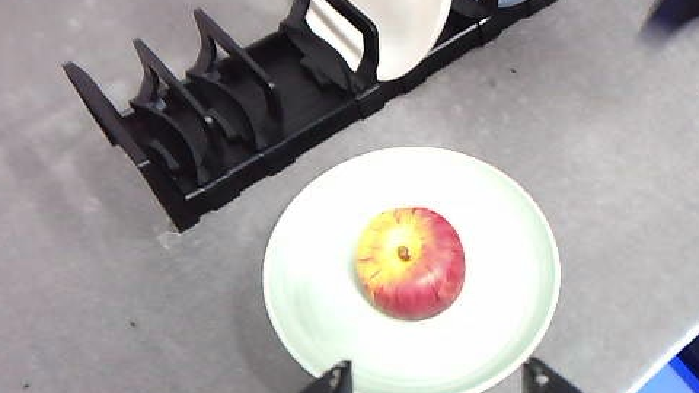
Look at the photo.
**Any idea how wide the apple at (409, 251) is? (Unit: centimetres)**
approximately 6.9 centimetres

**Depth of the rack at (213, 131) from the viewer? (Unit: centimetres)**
approximately 45.5 centimetres

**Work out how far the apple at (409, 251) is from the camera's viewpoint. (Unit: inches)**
approximately 16.3 inches

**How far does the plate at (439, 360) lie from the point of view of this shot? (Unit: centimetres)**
approximately 43.6 centimetres

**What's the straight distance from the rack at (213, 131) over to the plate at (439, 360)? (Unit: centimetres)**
approximately 21.9 centimetres

